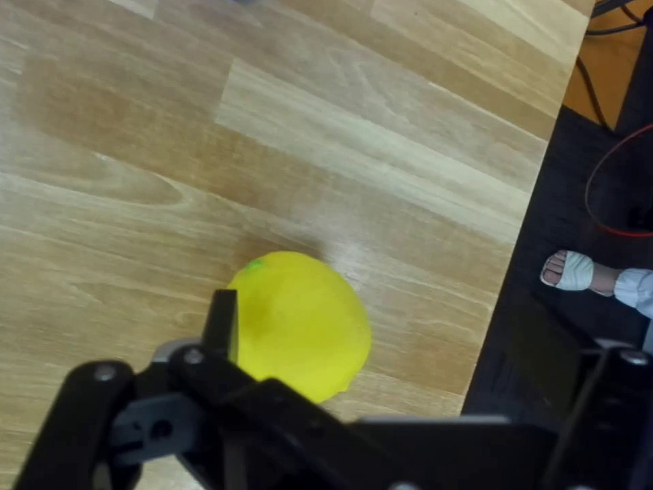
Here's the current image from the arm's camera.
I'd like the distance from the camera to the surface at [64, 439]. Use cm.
8.4 cm

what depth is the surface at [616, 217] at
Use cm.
139.5 cm

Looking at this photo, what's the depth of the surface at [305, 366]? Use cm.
16.5 cm

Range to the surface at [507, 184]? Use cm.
25.5 cm

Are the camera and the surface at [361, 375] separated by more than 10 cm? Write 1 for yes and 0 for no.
1

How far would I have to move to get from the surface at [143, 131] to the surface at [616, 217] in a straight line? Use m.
1.470 m

